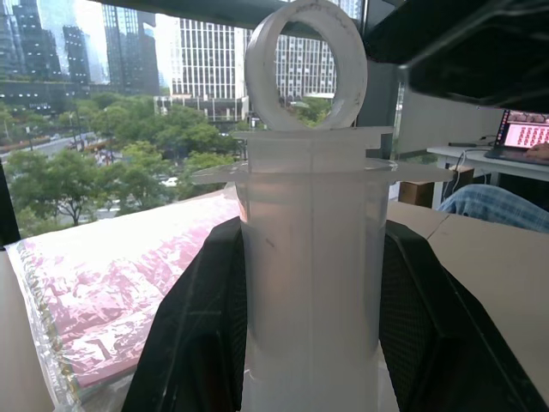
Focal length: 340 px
> the syringe at column 313, row 258 or pixel column 119, row 284 nearer to camera
a: pixel column 119, row 284 b: the syringe at column 313, row 258
b
> What's the depth of pixel column 345, row 237 in this frame?
a: 5.3 cm b: 3.7 cm c: 7.7 cm d: 2.6 cm
c
> Please report the distance between the lens and pixel column 241, row 202.
a: 1.9 cm b: 8.3 cm c: 3.1 cm d: 5.1 cm
b
> Depth estimate for pixel column 316, row 379, please.
a: 14.6 cm b: 8.4 cm
b
> Depth estimate for pixel column 65, row 297, please.
a: 73.1 cm b: 33.8 cm c: 15.6 cm
b
> What distance is there between the syringe at column 313, row 258 and pixel column 119, row 284?
a: 69.0 cm b: 23.7 cm c: 48.4 cm d: 33.9 cm
d
> Estimate how far from the lens pixel column 277, row 299 is.
a: 8.2 cm b: 15.5 cm
a
> what depth is pixel column 375, row 343 at
a: 8.8 cm b: 4.1 cm
a
